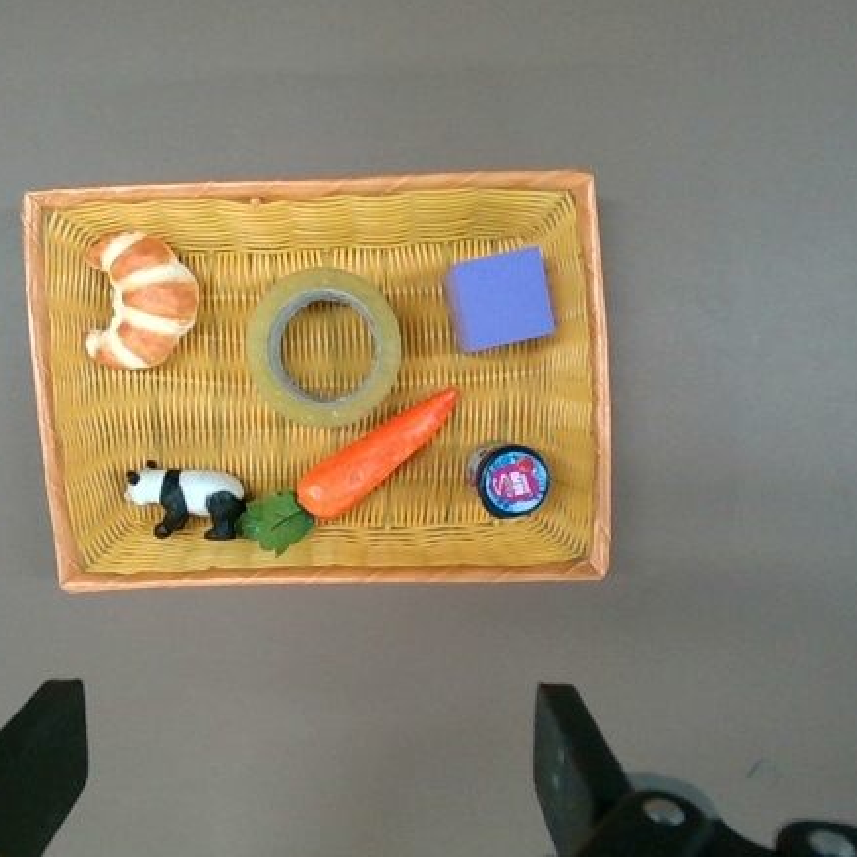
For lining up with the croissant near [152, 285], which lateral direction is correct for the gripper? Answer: left
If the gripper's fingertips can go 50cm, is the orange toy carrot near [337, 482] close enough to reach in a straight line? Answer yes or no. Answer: yes
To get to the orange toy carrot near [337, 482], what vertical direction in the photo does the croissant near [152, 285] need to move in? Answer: down
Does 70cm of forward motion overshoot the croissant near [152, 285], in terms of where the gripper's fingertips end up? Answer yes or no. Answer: yes
